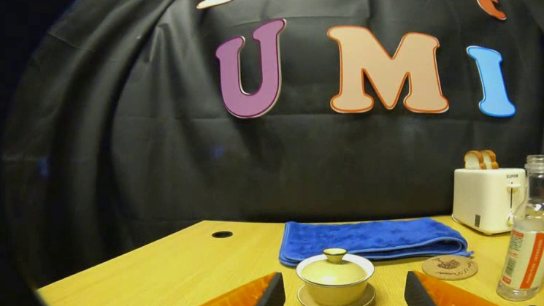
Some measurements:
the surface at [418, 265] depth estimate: 0.26m
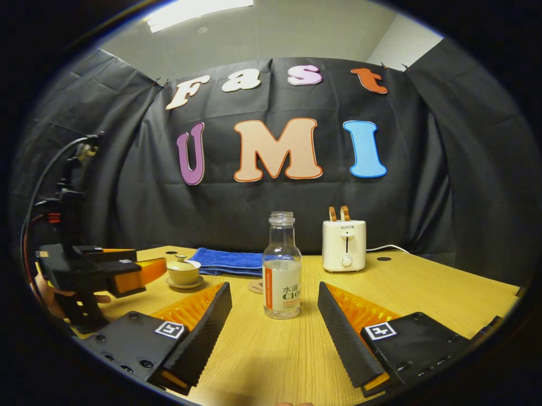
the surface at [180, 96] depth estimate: 0.90m
